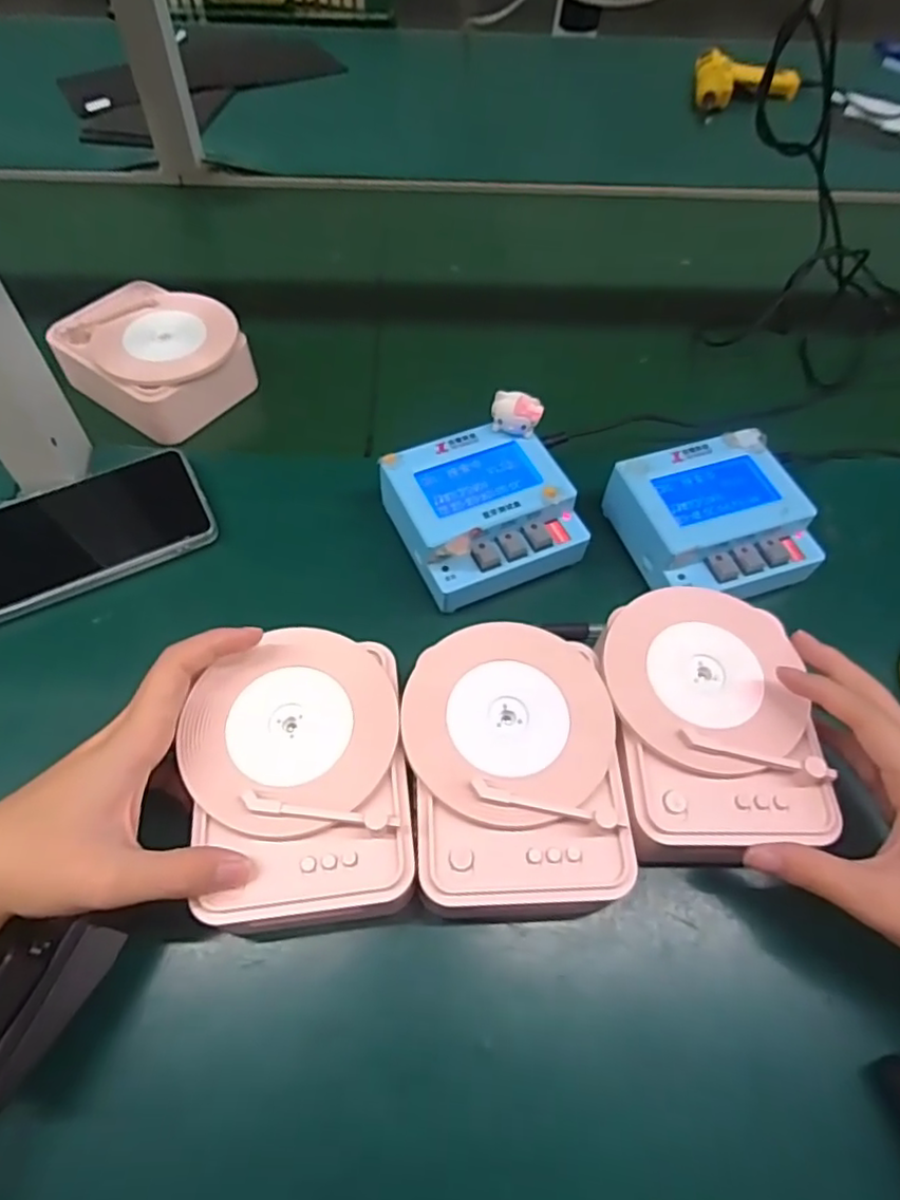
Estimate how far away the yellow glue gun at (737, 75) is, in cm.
82.6
